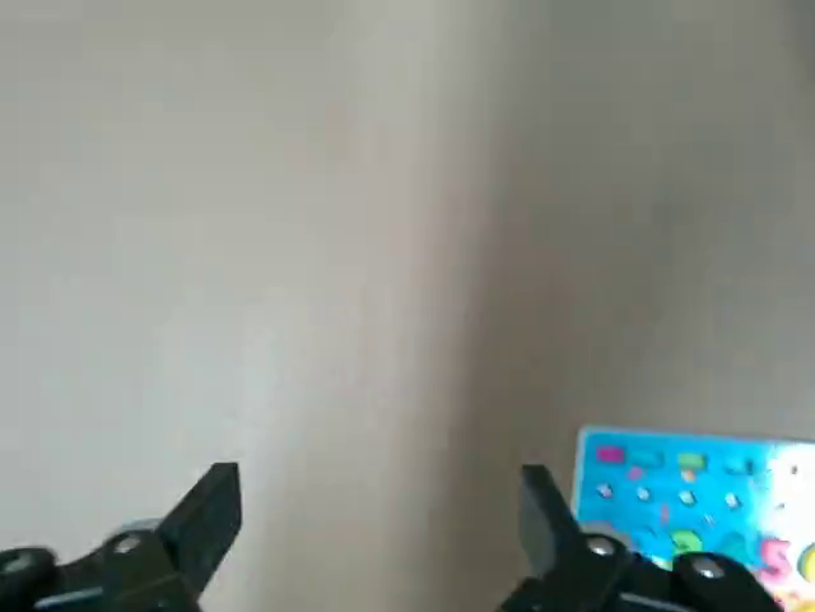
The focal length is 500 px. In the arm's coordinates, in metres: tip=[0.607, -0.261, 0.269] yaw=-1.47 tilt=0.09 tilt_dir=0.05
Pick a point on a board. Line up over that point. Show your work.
Board: pixel (675, 494)
Spot straight below the gripper: (404, 360)
Error right in the picture ≈ 0.235 m
Error up in the picture ≈ -0.115 m
Picture right, in the arm's axes = (cos(yaw), sin(yaw)) = (cos(-1.47), sin(-1.47)) = (0.101, -0.995)
Picture up, in the arm's axes = (-sin(yaw), cos(yaw)) = (0.995, 0.101)
Move = error right * picture right + error up * picture up = 0.235 * (0.101, -0.995) + (-0.115) * (0.995, 0.101) = (-0.091, -0.245) m
New position = tip + move = (0.607, -0.261) + (-0.091, -0.245) = (0.516, -0.506) m
Distance to move = sqrt((-0.091)^2 + (-0.245)^2) = 0.261 m
Lined up to begin with (within 0.02 m)? 0.261 >= 0.02, so no
